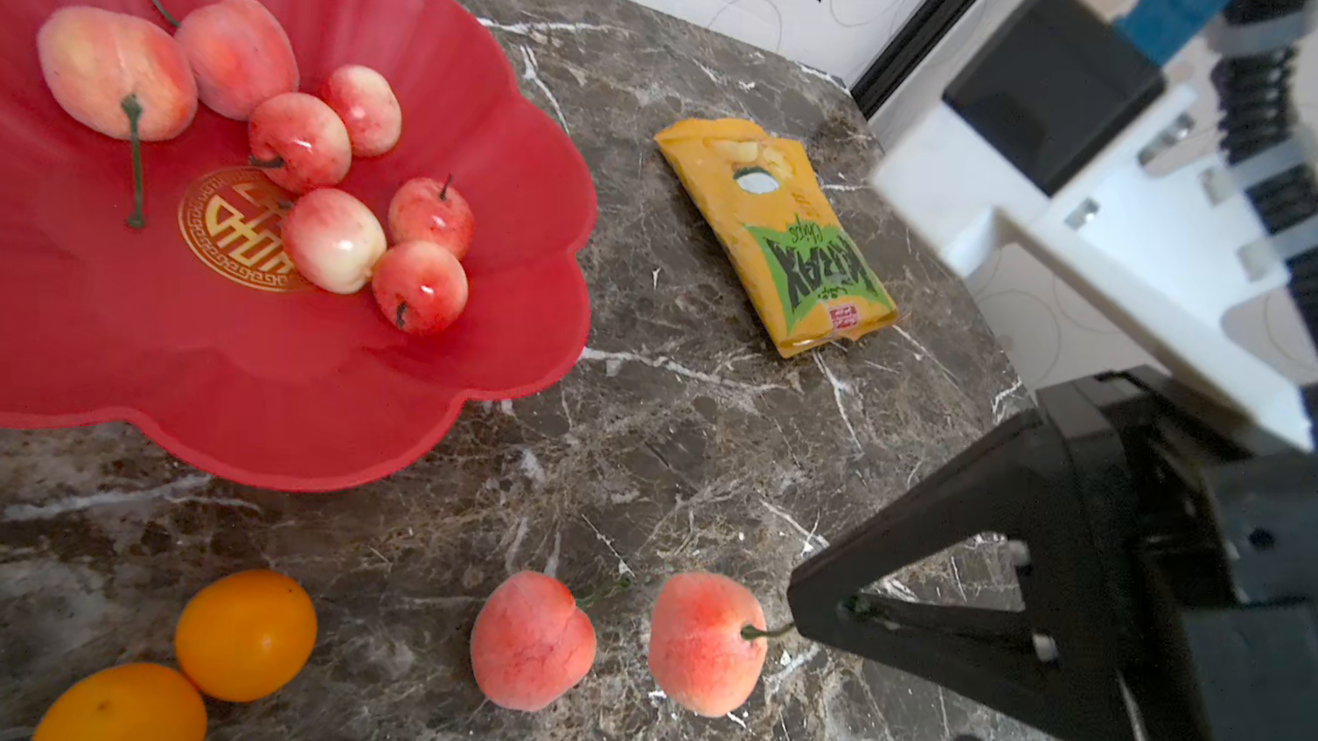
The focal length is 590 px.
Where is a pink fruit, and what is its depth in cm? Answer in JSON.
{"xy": [535, 639], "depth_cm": 19.1}
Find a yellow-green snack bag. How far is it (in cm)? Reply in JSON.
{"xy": [821, 299], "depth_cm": 41.2}
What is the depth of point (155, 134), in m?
0.214
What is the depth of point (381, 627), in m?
0.204
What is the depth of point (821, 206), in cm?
47.3
